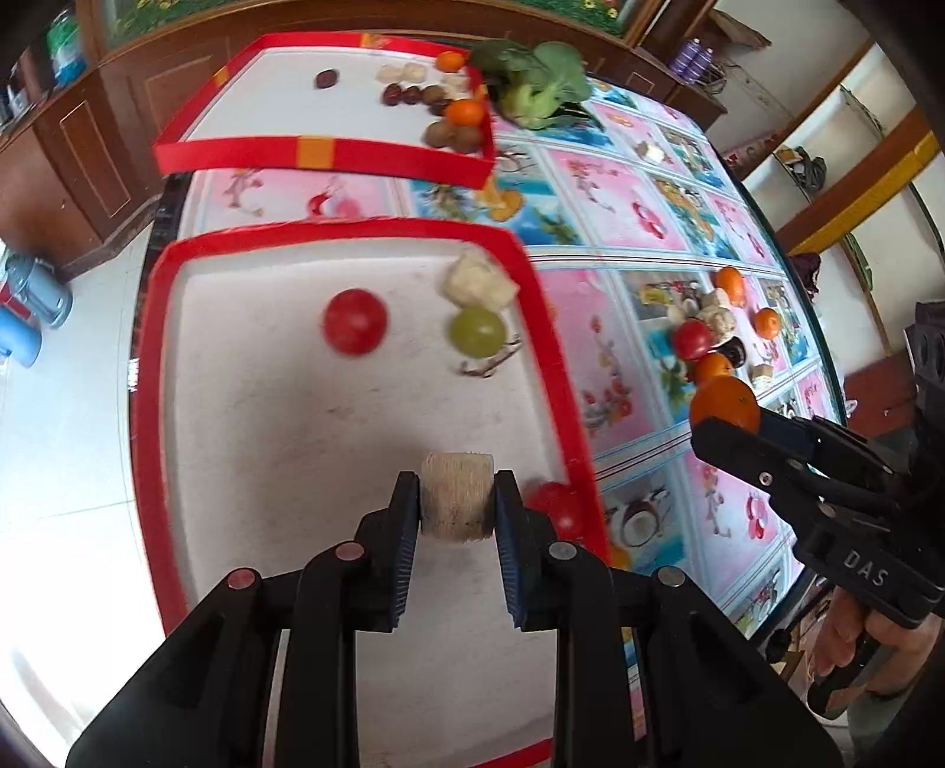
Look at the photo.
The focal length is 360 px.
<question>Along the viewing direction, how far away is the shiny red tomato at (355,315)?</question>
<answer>16 centimeters.</answer>
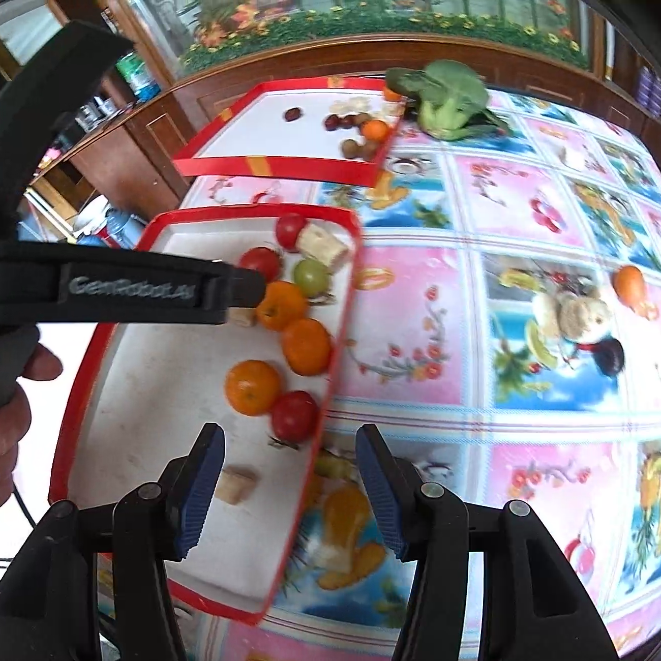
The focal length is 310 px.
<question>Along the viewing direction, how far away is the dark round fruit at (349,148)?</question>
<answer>28 centimeters.</answer>
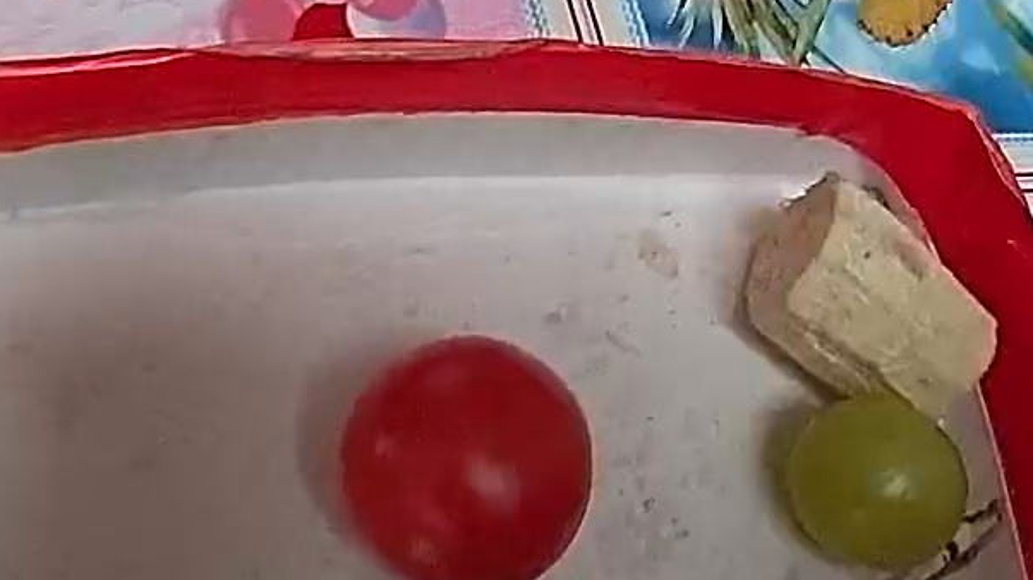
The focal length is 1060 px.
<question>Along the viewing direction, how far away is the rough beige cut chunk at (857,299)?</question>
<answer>15 centimeters.</answer>
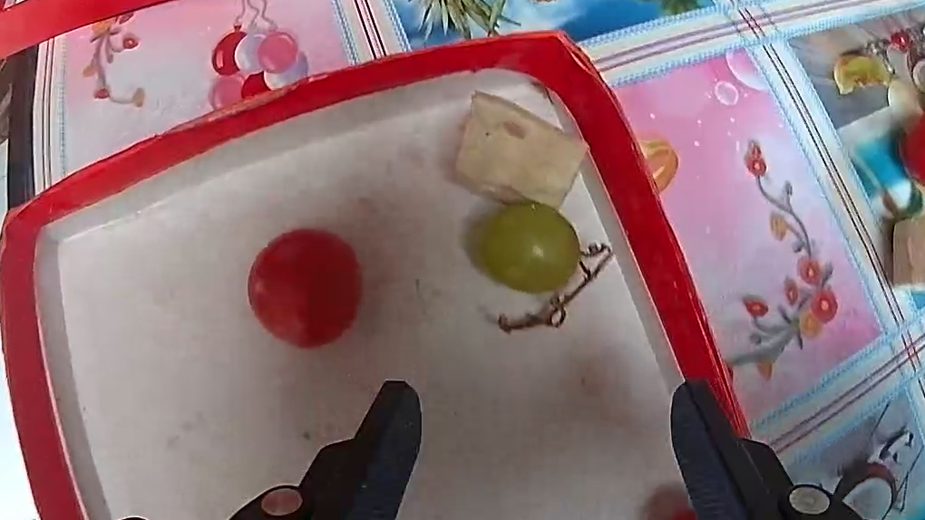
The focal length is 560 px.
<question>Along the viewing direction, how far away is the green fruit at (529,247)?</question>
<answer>15 centimeters.</answer>
